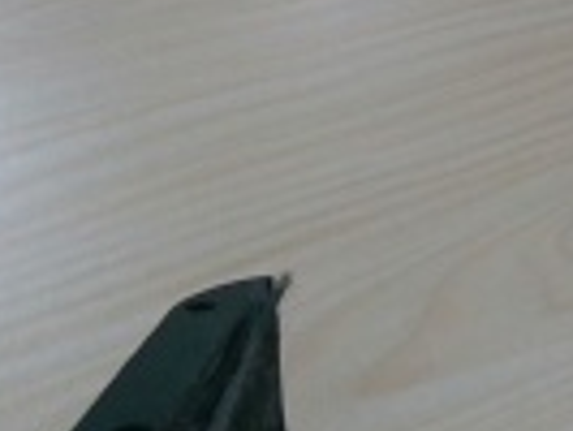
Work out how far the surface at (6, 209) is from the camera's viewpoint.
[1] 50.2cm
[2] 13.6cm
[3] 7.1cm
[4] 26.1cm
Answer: 4
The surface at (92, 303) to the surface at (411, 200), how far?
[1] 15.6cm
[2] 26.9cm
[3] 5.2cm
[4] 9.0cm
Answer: 4
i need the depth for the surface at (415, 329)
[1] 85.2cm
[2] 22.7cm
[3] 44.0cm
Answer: 2
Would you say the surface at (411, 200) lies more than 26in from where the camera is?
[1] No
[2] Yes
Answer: 1
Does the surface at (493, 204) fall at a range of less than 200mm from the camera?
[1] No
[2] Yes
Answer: 1
